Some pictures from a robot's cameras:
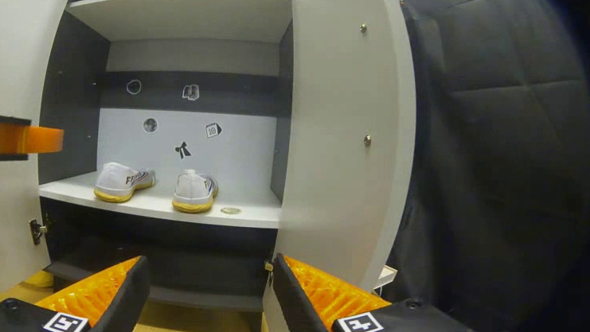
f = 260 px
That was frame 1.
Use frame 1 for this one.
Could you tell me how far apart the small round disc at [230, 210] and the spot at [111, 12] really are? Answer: ~21.4 inches
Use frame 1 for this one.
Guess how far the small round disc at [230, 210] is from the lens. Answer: ~16.7 inches
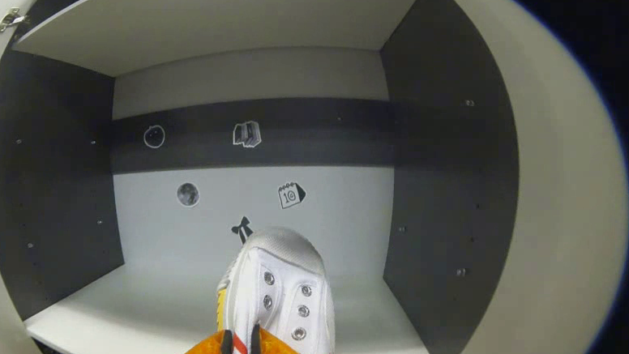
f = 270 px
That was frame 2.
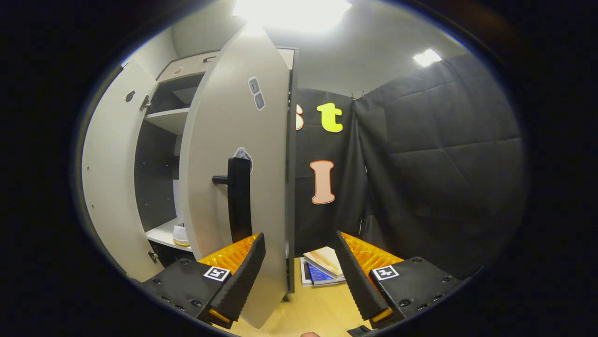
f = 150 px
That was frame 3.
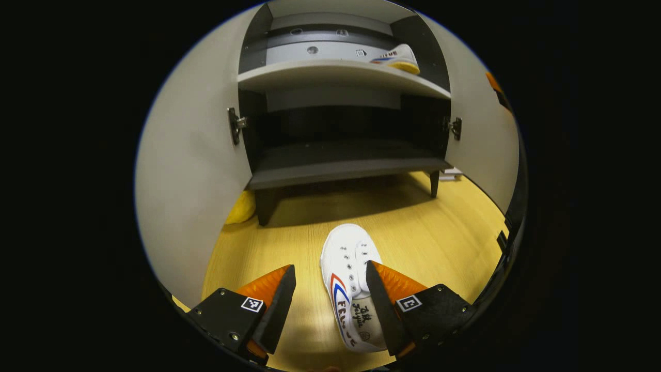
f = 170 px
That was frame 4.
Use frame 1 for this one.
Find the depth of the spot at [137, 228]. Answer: ~22.3 inches
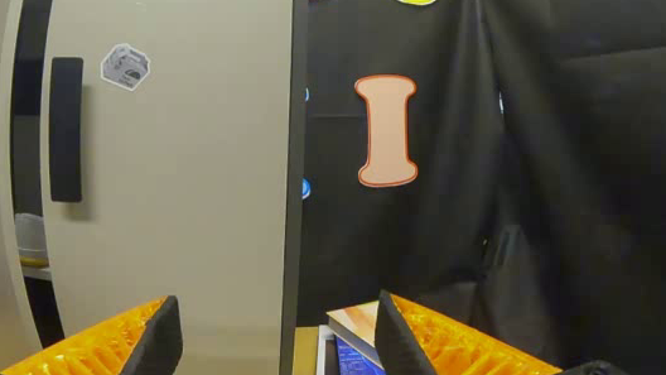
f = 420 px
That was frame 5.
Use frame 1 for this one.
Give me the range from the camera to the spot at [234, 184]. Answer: ~25.8 inches
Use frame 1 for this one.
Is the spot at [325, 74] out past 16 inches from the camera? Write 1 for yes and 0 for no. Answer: 0
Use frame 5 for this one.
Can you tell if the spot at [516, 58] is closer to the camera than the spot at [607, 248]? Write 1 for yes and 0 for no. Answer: 0
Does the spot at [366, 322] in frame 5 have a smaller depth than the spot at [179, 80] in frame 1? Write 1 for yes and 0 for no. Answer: 0
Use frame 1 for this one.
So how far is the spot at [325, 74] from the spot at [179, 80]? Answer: ~19.2 inches
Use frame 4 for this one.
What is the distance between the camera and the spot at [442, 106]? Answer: ~11.0 inches
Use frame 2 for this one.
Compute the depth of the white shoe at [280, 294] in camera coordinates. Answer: ~5.4 inches
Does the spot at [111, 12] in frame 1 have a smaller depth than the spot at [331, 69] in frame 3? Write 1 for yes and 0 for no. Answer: 1
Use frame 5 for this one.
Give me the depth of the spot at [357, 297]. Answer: ~41.7 inches
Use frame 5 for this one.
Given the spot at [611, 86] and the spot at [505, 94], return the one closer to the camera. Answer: The spot at [611, 86]
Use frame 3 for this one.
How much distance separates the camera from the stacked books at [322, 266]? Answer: ~23.3 inches
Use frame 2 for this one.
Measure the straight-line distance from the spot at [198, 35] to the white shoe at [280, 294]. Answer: ~15.6 inches
